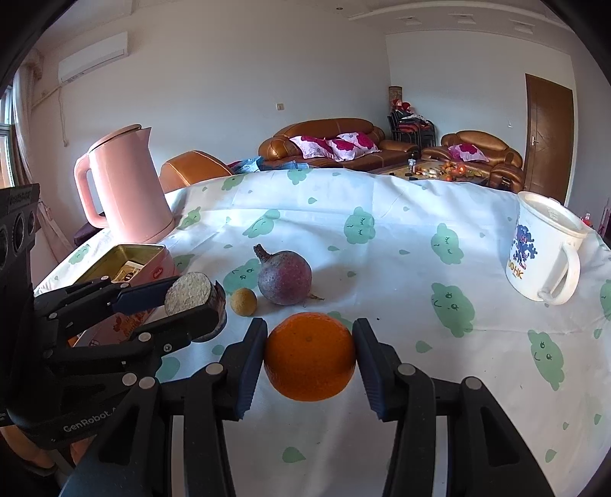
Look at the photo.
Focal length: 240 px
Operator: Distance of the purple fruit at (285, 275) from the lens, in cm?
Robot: Approx. 19.4 cm
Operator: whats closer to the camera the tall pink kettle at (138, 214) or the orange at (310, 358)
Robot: The orange
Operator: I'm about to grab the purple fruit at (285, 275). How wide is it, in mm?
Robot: Approx. 46 mm
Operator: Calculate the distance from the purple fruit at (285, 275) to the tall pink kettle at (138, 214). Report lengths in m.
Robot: Approx. 0.336 m
